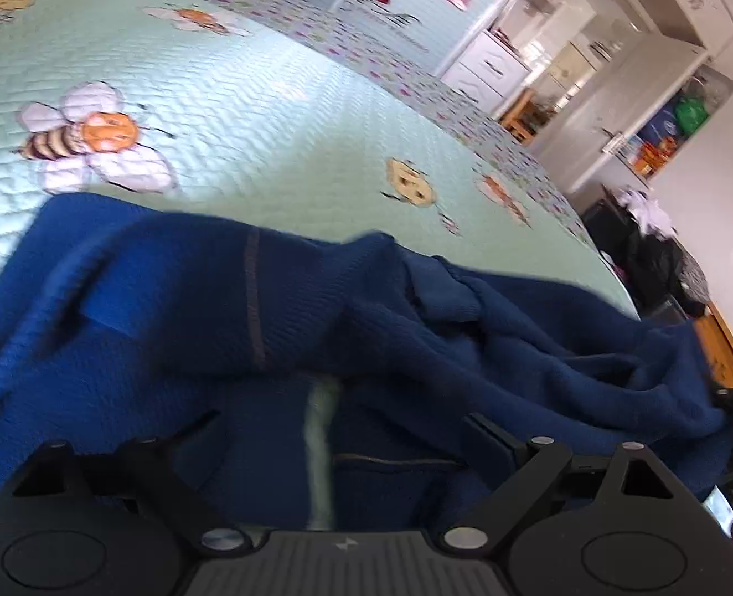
Between the point at 502,238 and the point at 412,48, the nearer to the camera turns out to be the point at 502,238.
Straight-line distance, the point at 412,48 to the point at 502,238: 196.5 cm.
Measured from the camera, the farther of the point at 470,195 and the point at 399,48 is the point at 399,48.
From the look of it, the point at 55,172 is 17.4 cm from the camera.
